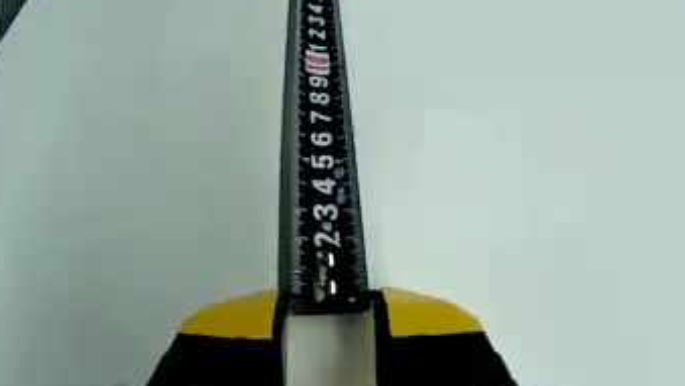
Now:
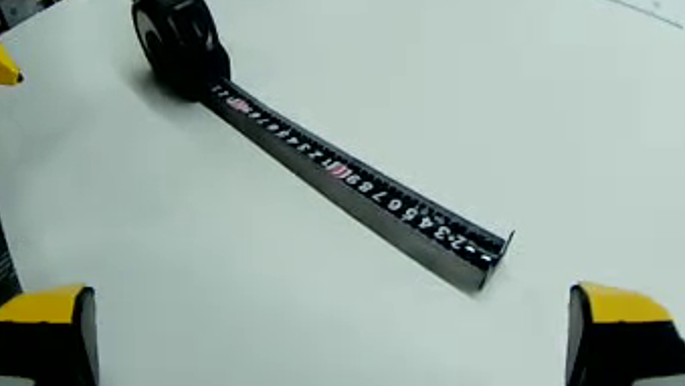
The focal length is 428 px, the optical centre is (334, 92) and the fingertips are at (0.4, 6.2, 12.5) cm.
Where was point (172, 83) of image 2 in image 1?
out of view
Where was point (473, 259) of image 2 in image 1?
[317, 267]
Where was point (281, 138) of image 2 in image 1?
[310, 0]
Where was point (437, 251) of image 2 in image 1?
[299, 226]
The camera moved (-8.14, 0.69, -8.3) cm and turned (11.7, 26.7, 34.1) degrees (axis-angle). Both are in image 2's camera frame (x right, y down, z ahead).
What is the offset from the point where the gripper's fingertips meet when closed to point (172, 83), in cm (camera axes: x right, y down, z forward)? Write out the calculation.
Same point in image 1: out of view, so can't triangulate
Depth ≈ 33.3 cm
Right of the camera ≈ -13.3 cm
Down from the camera ≈ -0.7 cm
Offset = (right, down, depth) − fingertips = (-13.3, -0.7, 33.3) − (0.4, 6.2, 12.5) = (-13.7, -6.9, 20.8) cm
Between the fingers? no
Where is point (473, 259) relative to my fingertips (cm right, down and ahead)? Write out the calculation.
Same point in image 1: (317, 267)
Lens distortion: noticeable, but triangulation still works here
Without the rotation = (317, 267) rotated by (-11.7, -26.7, -34.1) degrees = (256, 433)
Shift in x = 256 − 473 = -217 px
Pixels from centre = 256 − 334 = -78 px
Depth = (focal length × move right − pixels from centre × move ahead) / shift = (428 × (-8.14) − (-78) × (-8.3)) / (-217) = (-3483.92 − 647.4) / (-217) = -4131.32 / (-217) = 19.0 cm
Right of the camera ≈ 6.8 cm
Down from the camera ≈ 8.2 cm
Offset = (right, down, depth) − fingertips = (6.8, 8.2, 19.0) − (0.4, 6.2, 12.5) = (6.4, 2.0, 6.5) cm
Between the fingers? no
